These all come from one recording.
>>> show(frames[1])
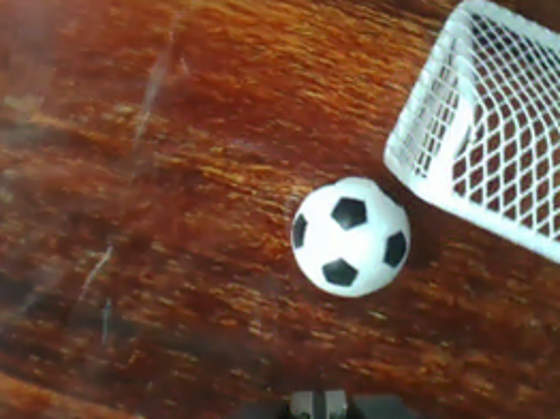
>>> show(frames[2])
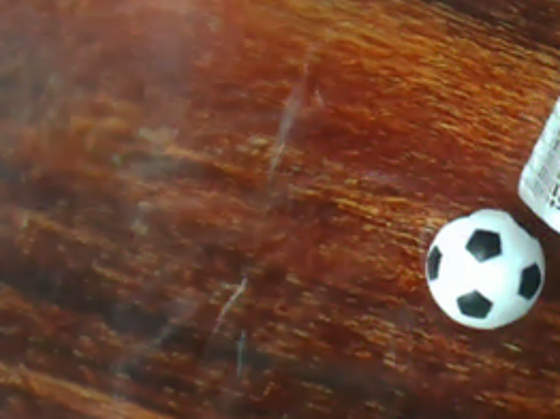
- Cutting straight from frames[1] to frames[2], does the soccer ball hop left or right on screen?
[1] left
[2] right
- 2
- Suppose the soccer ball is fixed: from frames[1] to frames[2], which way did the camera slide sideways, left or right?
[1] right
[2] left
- 2
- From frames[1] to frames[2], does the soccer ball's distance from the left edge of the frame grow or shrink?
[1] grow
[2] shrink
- 1
